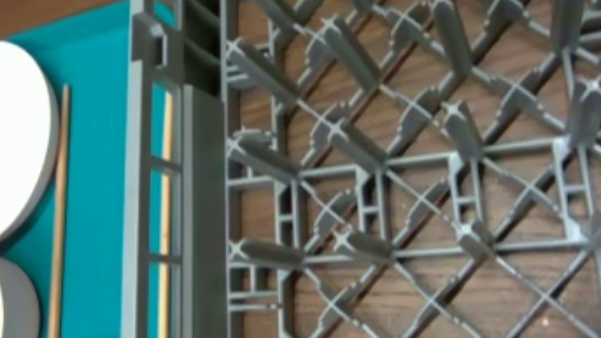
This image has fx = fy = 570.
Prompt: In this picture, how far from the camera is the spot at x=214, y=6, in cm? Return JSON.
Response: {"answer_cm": 40.2}

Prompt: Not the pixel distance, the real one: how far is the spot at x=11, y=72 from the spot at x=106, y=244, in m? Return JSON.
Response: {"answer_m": 0.183}

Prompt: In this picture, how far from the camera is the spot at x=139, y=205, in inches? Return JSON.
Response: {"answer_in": 11.3}

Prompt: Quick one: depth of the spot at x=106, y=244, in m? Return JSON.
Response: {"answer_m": 0.408}

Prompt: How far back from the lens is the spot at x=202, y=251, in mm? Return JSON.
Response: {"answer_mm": 328}

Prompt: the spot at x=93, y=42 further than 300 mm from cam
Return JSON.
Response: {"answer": true}

